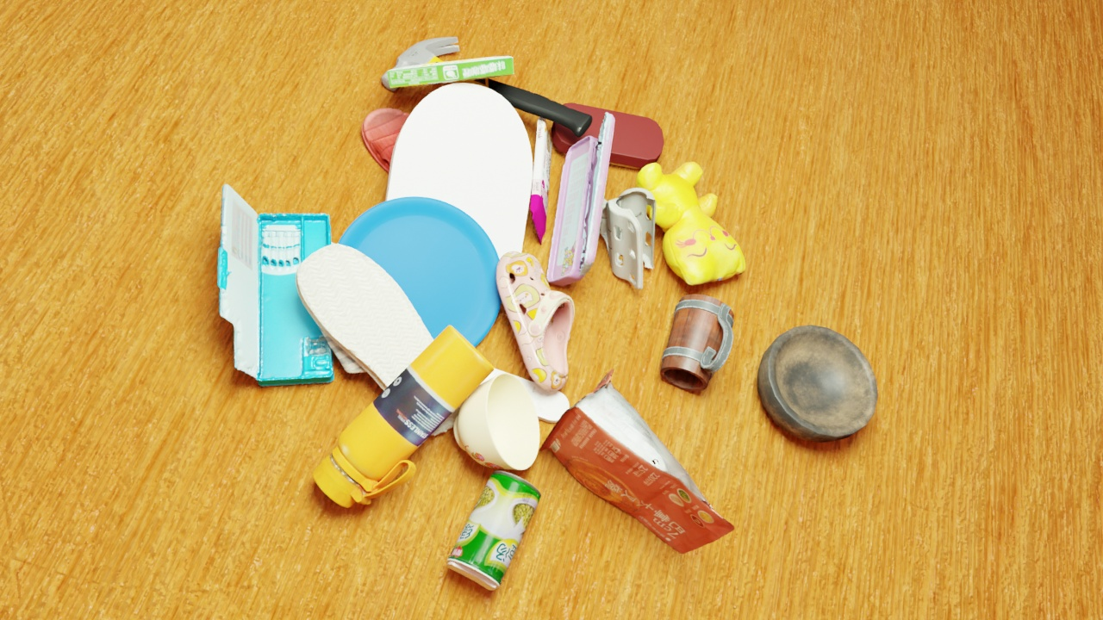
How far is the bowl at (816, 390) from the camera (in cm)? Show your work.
Endpoints: (757, 384), (877, 384)
Real size ≈ 16.5 cm
Size in the image = 877 − 757 = 120 px
Focal length ≈ 790 px
Distance from the camera = focal length × real size ÷ size in the image = 790 × 16.5 ÷ 120 = 108.6 cm
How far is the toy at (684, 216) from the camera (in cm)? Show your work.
Endpoints: (659, 164), (713, 282)
Real size ≈ 19.0 cm
Size in the image = √((713 − 659)² + (282 − 164)²) = 130 px
Distance from the camera = focal length × real size ÷ size in the image = 790 × 19.0 ÷ 130 = 115.5 cm
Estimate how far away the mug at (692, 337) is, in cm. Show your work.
Endpoints: (713, 297), (686, 390)
Real size ≈ 13.1 cm
Size in the image = √((713 − 686)² + (390 − 297)²) = 97 px
Distance from the camera = focal length × real size ÷ size in the image = 790 × 13.1 ÷ 97 = 106.7 cm
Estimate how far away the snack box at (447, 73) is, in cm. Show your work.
Endpoints: (381, 80), (513, 63)
Real size ≈ 18.6 cm
Size in the image = √((513 − 381)² + (80 − 63)²) = 133 px
Distance from the camera = focal length × real size ÷ size in the image = 790 × 18.6 ÷ 133 = 110.5 cm
